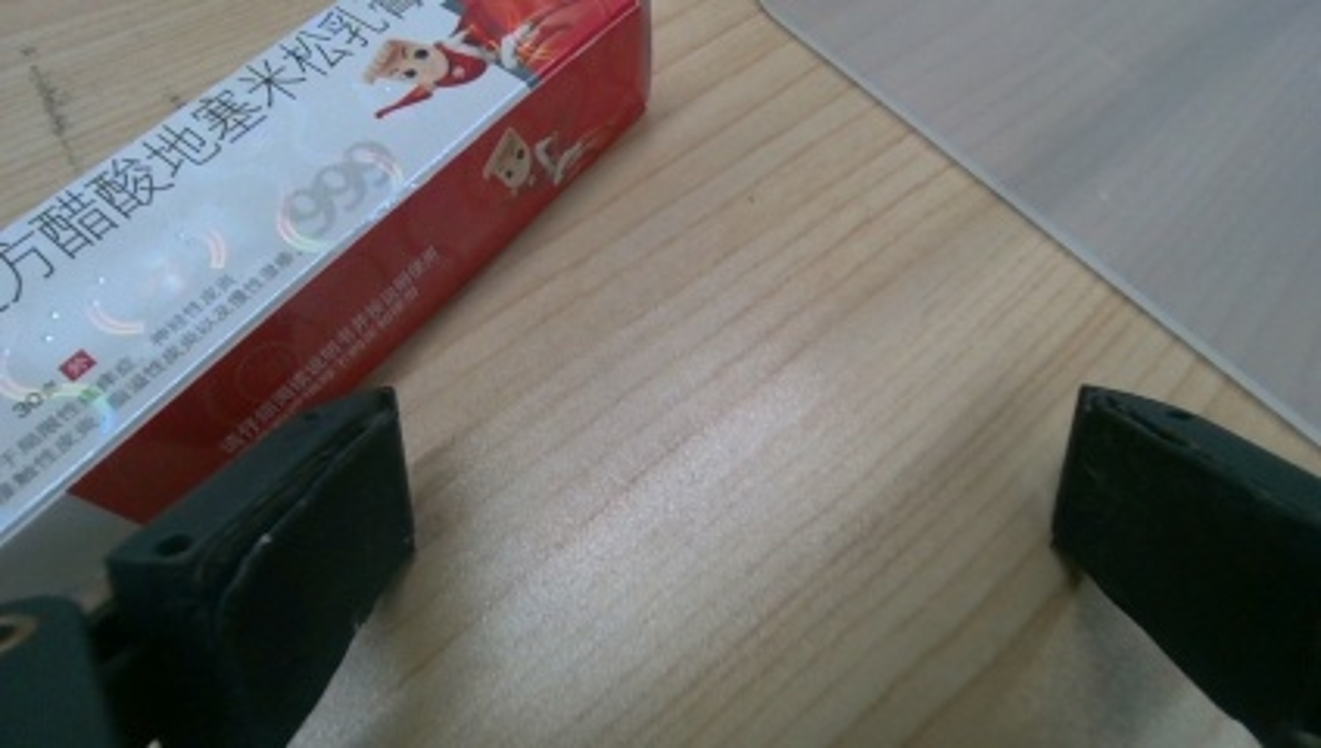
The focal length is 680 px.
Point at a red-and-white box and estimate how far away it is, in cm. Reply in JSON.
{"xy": [225, 272], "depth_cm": 8.6}
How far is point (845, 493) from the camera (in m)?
0.098
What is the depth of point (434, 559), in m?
0.094
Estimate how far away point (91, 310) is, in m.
0.084
